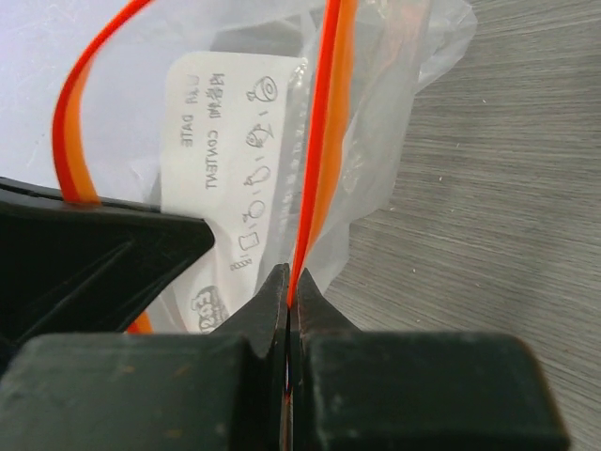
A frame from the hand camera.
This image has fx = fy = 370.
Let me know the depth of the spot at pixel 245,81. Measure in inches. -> ~6.4 in
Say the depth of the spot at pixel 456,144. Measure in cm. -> ~27.0 cm
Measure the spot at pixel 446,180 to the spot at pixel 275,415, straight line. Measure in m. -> ~0.243 m
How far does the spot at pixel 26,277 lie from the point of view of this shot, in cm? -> ~11.7 cm
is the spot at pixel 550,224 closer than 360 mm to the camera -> Yes
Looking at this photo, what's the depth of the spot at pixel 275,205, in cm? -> ~17.3 cm
